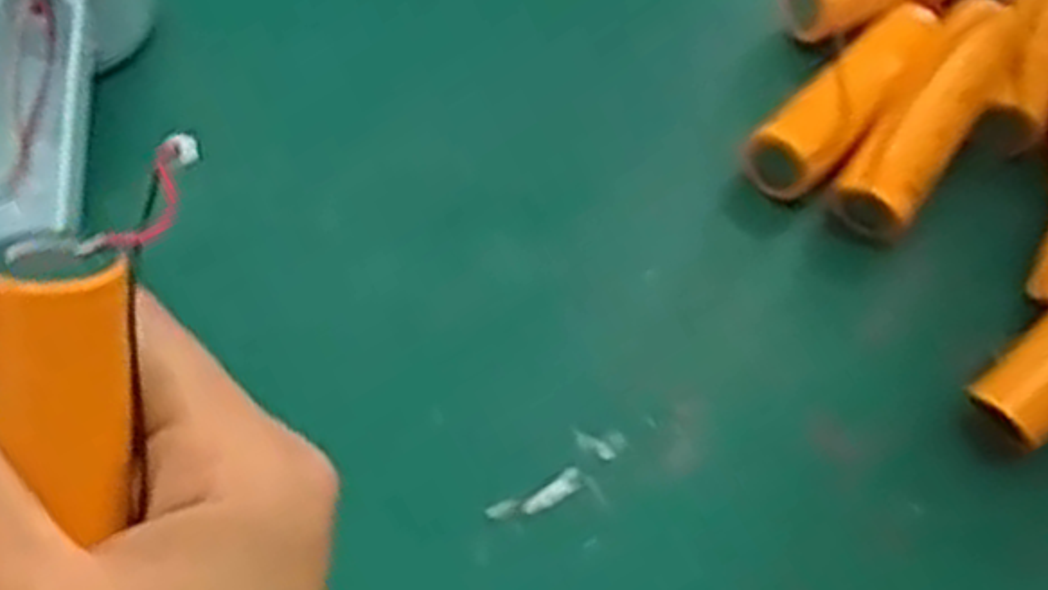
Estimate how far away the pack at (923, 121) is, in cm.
39.5
